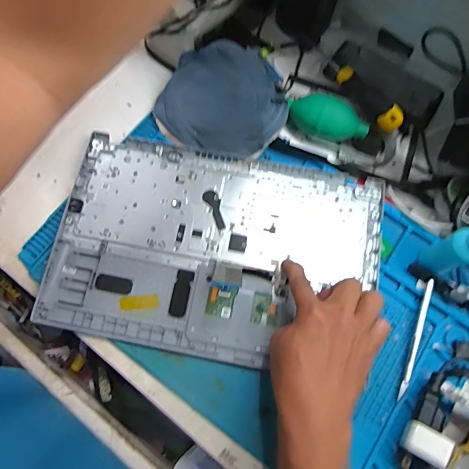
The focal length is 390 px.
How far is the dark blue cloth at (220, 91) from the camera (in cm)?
50.2
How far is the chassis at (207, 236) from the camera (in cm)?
44.8
